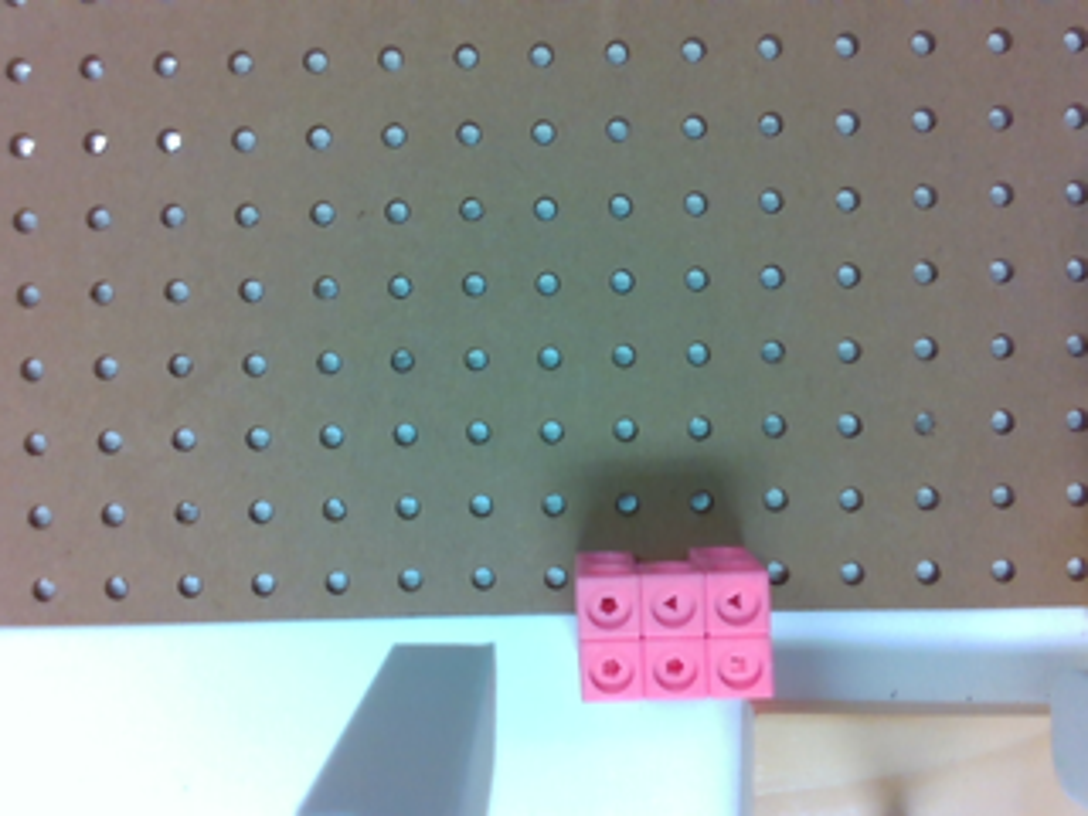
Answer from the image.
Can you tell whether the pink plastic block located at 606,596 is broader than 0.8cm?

Yes

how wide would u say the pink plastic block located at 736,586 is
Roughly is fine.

Close to 2cm.

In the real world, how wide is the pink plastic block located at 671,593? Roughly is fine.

The pink plastic block located at 671,593: about 2cm.

